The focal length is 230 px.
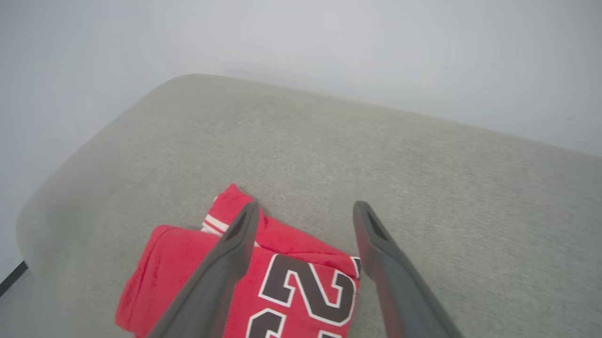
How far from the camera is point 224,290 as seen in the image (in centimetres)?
7.1

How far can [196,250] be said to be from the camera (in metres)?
0.239

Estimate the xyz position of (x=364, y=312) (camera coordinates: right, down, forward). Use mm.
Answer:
(58, 130, 211)

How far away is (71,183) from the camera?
0.420m

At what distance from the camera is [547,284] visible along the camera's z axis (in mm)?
199

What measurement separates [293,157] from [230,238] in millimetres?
255

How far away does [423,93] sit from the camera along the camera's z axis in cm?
48.4

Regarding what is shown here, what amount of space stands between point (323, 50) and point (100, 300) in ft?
1.901

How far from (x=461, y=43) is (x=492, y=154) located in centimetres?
22.0

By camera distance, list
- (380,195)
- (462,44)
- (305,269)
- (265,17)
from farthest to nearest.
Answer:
1. (265,17)
2. (462,44)
3. (380,195)
4. (305,269)

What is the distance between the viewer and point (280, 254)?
232 mm

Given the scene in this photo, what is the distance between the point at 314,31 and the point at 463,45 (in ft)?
0.937

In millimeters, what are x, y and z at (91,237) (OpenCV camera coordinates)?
(-316, 101, 339)

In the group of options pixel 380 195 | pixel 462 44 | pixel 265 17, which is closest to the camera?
pixel 380 195

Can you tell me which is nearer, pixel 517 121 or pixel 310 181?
pixel 310 181

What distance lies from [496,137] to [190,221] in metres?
0.434

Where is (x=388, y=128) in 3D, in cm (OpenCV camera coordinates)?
(13.2, -6.2, 34.9)

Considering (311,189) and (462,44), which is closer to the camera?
(311,189)

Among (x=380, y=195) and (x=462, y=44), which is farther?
(x=462, y=44)

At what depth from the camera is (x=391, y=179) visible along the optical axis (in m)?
0.288

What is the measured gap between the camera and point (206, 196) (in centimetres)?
32.3

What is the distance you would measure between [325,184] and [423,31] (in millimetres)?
341

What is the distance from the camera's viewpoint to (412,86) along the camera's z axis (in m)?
0.483
